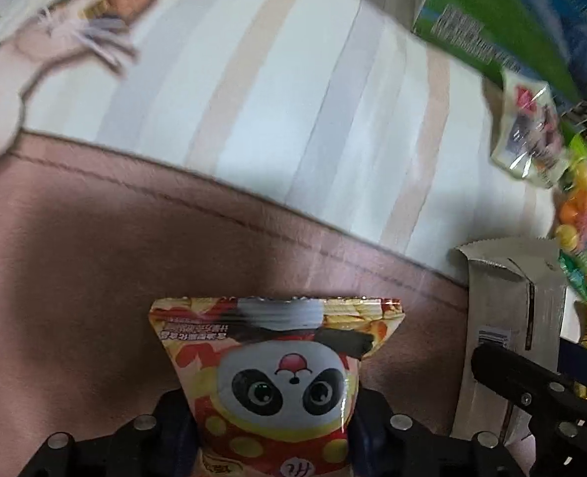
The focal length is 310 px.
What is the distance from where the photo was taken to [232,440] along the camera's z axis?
0.227 ft

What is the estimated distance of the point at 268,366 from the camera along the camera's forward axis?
0.07m

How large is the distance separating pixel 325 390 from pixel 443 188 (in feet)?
0.30

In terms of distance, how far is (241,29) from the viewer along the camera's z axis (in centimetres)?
10.4

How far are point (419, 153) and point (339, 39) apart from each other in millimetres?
59

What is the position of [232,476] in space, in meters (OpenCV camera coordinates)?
(-0.017, 0.070, 0.069)

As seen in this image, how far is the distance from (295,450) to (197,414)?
2.9cm

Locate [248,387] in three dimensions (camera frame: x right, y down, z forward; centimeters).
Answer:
(-1.1, 3.8, 7.1)

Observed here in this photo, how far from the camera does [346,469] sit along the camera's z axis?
2.61 inches

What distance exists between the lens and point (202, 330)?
0.259 feet

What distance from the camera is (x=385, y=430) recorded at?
2.47 inches

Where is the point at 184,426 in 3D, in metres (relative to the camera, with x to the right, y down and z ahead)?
(-0.029, 0.049, 0.066)

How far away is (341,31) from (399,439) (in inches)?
5.75

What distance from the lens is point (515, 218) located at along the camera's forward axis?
4.79 inches

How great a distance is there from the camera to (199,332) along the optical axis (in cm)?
7.8

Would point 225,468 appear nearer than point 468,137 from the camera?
Yes

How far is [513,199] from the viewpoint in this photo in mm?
123

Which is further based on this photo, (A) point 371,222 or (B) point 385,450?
(A) point 371,222

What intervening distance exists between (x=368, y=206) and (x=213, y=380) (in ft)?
0.26

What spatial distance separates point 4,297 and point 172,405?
0.297 ft
